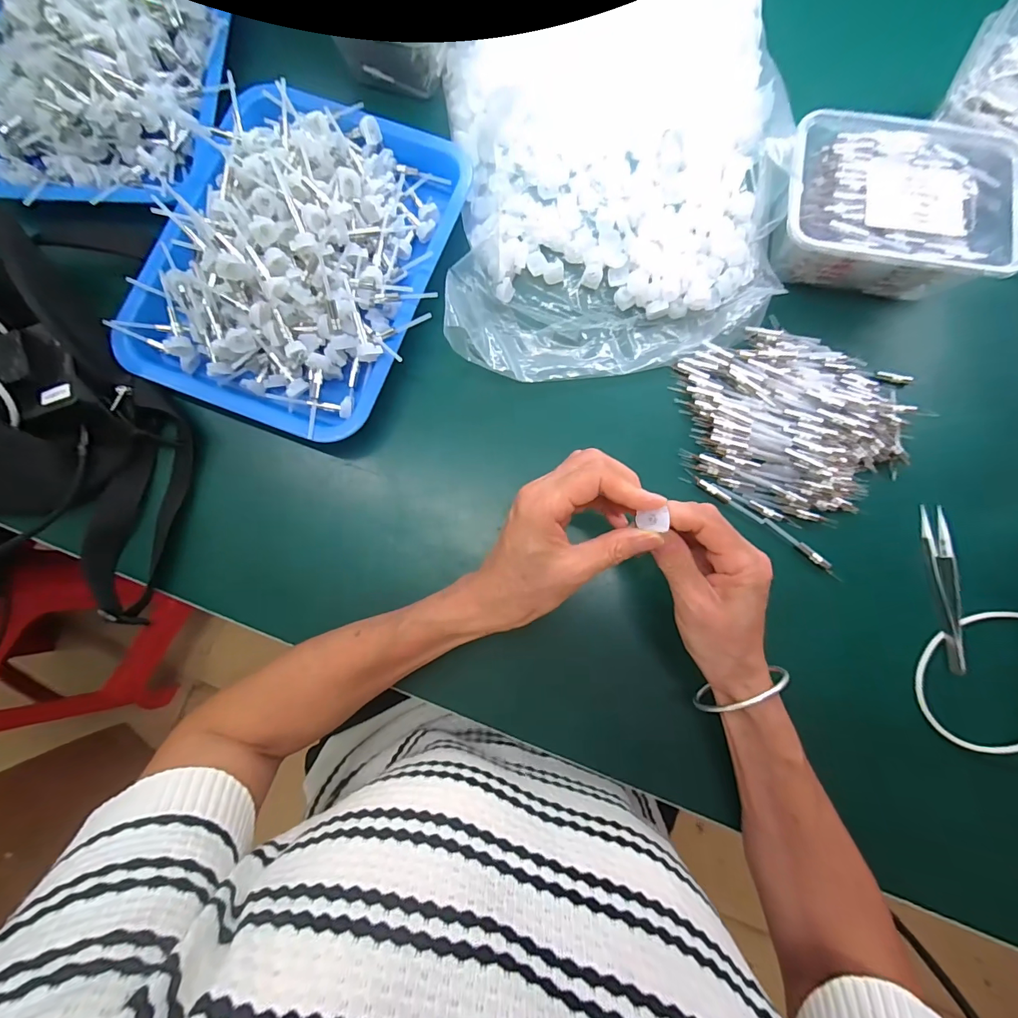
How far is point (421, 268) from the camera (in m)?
0.325
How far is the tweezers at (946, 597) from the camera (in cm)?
33.8
